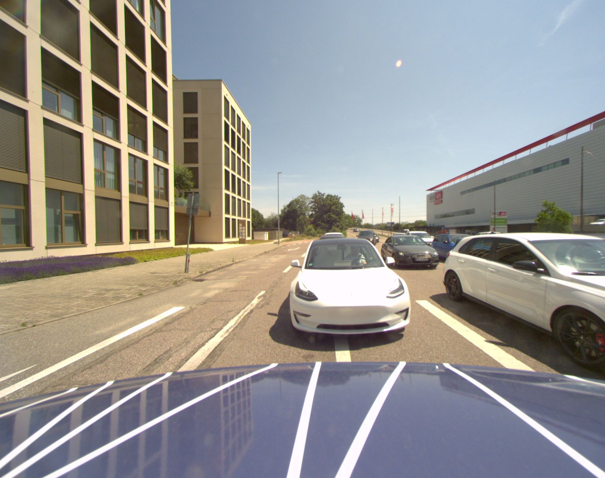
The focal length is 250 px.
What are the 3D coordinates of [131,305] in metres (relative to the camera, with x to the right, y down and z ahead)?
(-4.61, 1.80, 7.11)

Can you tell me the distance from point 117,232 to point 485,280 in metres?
21.1

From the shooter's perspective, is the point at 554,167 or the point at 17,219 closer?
the point at 17,219

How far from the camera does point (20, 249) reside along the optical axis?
12.7 metres

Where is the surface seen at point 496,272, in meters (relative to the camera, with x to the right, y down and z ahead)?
(3.17, 0.55, 3.83)

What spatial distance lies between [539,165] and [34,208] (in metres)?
108

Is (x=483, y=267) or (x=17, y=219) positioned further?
(x=17, y=219)

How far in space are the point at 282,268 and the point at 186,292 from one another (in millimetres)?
5186

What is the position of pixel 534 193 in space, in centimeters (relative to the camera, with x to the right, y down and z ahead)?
(7467, -1459, 7482)

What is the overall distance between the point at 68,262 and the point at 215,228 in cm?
2304

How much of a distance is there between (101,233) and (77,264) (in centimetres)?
453

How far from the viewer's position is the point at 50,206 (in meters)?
14.3

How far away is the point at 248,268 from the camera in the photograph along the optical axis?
13.7 meters

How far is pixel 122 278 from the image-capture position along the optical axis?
1061 cm

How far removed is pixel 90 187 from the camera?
15.9 meters

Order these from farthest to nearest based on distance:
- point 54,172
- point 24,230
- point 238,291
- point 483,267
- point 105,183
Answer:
point 105,183 → point 54,172 → point 24,230 → point 238,291 → point 483,267

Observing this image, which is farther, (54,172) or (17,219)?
(54,172)

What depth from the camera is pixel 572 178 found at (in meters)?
62.3

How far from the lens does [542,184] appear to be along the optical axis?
235 feet

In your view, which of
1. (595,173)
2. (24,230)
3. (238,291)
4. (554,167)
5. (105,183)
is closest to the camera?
(238,291)

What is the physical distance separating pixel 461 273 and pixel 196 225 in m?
36.4

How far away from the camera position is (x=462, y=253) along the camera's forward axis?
5039 millimetres

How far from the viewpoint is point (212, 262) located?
1561 centimetres
